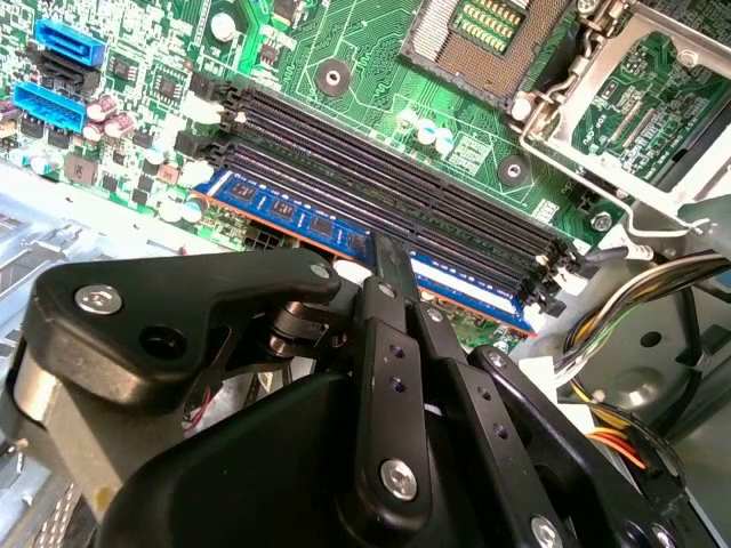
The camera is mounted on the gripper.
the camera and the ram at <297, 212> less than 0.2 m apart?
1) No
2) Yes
2
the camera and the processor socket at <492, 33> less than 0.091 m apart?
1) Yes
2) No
2
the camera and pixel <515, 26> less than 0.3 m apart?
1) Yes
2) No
1
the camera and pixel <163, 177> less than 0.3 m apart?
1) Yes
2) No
1
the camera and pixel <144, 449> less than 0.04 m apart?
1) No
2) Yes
1
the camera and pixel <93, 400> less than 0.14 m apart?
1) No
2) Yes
2
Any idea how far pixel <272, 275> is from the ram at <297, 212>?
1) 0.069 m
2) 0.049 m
1
